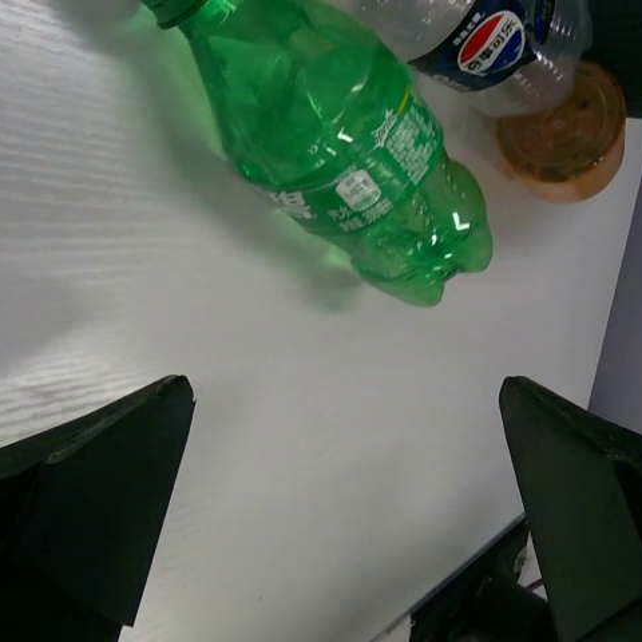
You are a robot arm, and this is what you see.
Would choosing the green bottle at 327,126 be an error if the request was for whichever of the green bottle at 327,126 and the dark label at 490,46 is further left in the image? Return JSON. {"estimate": "no"}
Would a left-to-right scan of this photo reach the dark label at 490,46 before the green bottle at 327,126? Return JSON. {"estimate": "no"}
